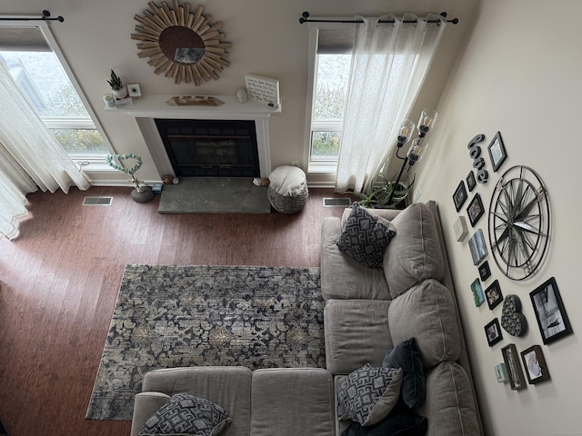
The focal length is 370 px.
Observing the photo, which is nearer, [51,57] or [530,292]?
[530,292]

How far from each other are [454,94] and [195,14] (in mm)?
2055

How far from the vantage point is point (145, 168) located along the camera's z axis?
3.89 metres

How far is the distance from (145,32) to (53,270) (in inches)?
93.9

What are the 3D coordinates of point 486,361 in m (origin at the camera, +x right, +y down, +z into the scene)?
(1.20, 0.87, 2.23)

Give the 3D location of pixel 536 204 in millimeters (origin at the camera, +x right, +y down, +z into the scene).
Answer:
(1219, -65, 1812)

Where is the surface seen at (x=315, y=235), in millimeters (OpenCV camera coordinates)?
(249, 183, 3775)

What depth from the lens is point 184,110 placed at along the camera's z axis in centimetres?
316

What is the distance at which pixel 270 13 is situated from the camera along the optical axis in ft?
8.59

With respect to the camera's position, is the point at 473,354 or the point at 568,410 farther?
the point at 473,354

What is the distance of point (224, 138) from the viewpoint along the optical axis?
12.0ft

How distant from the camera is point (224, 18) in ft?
8.71

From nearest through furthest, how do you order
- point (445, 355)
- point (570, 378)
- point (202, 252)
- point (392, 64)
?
point (570, 378)
point (445, 355)
point (392, 64)
point (202, 252)

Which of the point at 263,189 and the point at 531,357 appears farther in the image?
the point at 263,189

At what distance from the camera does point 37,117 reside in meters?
3.24

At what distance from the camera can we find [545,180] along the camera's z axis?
5.82 ft

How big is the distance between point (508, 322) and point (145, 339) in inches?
107

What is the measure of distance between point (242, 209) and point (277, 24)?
6.06 ft

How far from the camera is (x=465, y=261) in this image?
2.55m

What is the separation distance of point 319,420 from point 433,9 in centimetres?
295

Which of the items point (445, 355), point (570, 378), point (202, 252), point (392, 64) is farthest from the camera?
point (202, 252)

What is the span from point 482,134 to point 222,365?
2.62 metres

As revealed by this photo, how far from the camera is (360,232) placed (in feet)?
9.47
